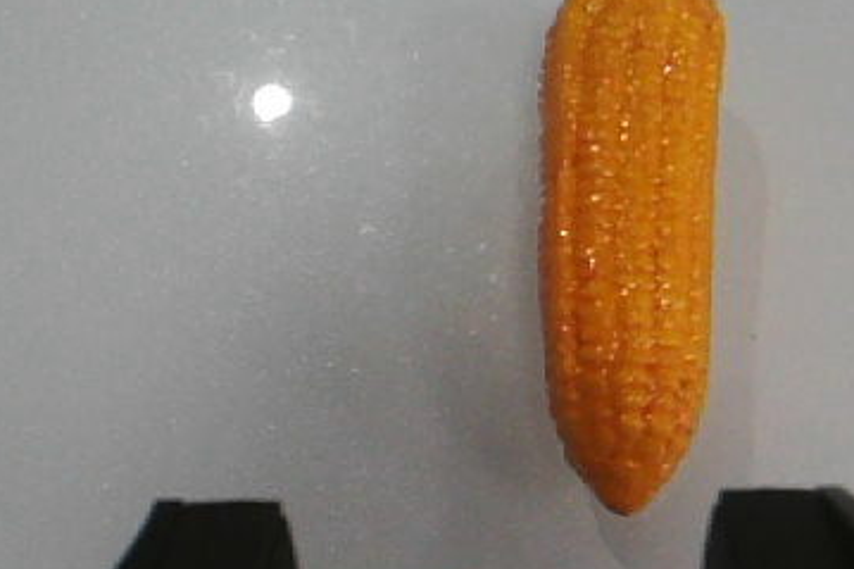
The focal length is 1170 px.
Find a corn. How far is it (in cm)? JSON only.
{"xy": [636, 36], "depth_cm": 27.7}
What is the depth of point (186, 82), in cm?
33.8
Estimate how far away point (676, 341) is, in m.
0.26
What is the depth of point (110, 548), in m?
0.29
